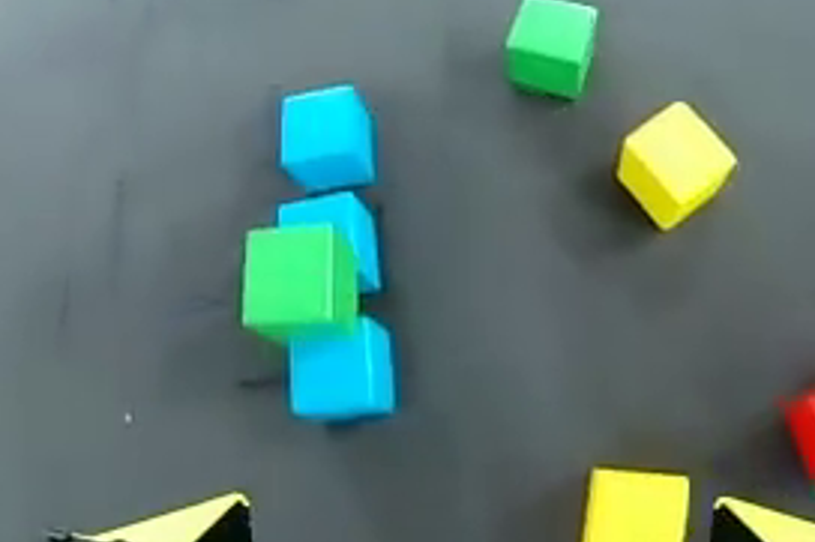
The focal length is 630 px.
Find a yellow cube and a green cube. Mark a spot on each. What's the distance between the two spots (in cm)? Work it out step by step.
Yellow cube: pixel (672, 160), depth ~ 21.3 cm
Green cube: pixel (301, 271), depth ~ 18.6 cm
Difference across the image ~ 12.8 cm
Depth difference = 21.3 - 18.6 = 2.7 cm
Total distance = sqrt(difference across the image**2 + depth difference**2) = sqrt(12.8**2 + 2.7**2) = 13.1 cm
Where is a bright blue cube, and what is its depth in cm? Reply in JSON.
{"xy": [325, 121], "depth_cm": 23.4}
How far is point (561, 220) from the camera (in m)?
0.244
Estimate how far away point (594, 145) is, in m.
0.252
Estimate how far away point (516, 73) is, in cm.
25.1
